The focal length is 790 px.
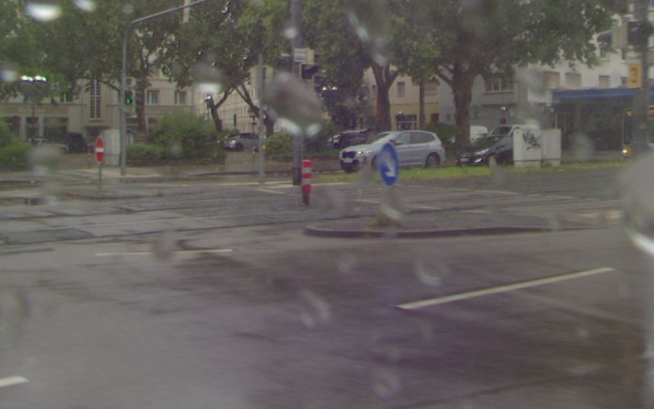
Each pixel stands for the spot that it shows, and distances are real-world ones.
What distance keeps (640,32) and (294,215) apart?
73144 millimetres

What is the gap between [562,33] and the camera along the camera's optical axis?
44.9m

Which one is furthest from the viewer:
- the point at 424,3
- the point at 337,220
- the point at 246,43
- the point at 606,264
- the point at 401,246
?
the point at 246,43

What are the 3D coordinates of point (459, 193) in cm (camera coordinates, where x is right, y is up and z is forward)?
(300, 26, 1795)

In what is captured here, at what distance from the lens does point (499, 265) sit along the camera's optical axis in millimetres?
8634

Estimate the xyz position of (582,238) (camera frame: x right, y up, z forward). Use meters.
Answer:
(3.33, -0.42, 10.41)

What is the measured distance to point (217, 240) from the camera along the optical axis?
1021cm

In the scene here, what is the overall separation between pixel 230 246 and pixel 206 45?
5471cm

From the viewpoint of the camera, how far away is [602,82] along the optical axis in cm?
7394

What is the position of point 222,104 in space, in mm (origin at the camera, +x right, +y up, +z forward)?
(-10066, 9289, 75526)

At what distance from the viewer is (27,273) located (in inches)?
313

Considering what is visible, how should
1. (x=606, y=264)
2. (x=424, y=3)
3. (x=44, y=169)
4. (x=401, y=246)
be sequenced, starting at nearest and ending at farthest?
(x=606, y=264), (x=401, y=246), (x=44, y=169), (x=424, y=3)

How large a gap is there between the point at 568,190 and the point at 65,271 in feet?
43.9

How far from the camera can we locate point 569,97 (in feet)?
223

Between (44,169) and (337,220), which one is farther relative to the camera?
(44,169)

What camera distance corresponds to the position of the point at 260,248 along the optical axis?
9.59 metres

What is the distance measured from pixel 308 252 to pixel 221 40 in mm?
55211

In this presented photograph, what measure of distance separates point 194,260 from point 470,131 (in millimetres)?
50835

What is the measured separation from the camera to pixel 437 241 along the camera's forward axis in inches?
401

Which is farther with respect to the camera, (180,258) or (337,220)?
(337,220)

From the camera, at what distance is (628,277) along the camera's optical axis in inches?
319

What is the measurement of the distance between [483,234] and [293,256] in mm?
2899

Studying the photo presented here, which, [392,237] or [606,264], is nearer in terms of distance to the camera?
[606,264]
